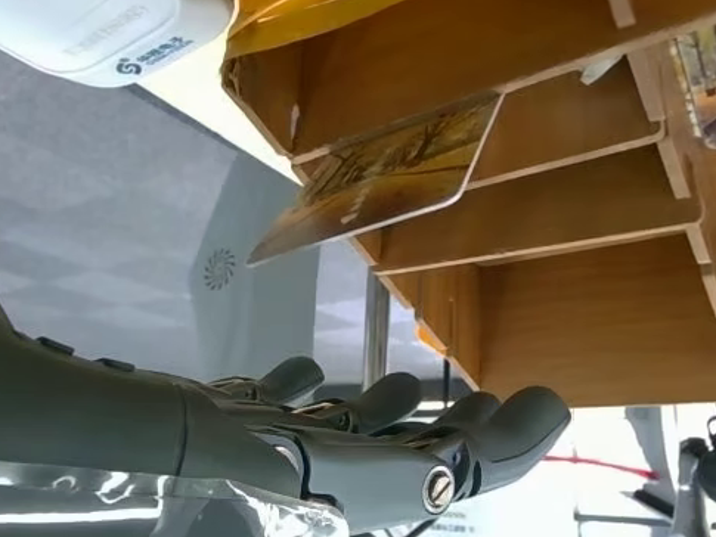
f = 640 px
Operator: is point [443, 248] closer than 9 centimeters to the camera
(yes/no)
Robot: no
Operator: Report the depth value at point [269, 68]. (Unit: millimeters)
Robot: 188 millimeters.
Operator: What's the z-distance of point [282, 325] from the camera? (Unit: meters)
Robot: It's 1.425 meters away.
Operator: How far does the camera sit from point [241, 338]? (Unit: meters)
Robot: Point [241, 338] sits about 1.359 meters away.
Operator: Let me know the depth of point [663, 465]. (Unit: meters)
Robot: I'd say 3.319 meters.
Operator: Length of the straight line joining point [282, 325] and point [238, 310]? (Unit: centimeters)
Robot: ~10.8 centimeters
